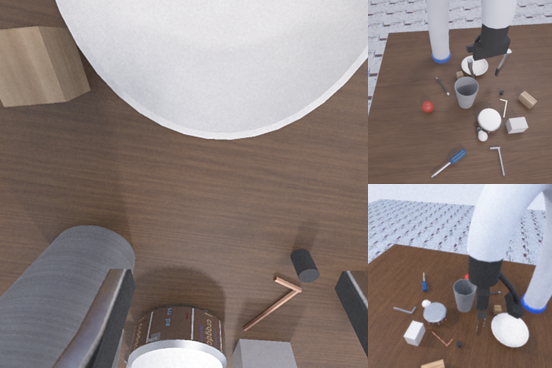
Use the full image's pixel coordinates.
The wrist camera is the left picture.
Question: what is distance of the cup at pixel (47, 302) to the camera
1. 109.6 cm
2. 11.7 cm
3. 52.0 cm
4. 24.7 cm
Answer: 2.

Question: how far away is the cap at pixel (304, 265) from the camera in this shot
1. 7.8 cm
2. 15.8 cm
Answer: 2.

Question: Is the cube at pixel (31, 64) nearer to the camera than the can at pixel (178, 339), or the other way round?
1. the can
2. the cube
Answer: 2.

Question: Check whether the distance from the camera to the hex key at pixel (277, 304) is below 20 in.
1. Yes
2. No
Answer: 1.

